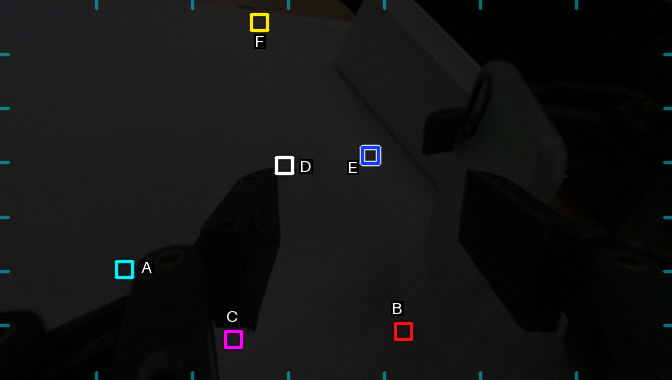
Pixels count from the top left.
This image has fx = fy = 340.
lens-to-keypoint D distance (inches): 11
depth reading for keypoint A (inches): 7
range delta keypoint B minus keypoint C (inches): 2
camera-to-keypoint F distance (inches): 15
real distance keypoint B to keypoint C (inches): 5
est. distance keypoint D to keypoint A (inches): 5
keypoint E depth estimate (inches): 13
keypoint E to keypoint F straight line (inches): 8
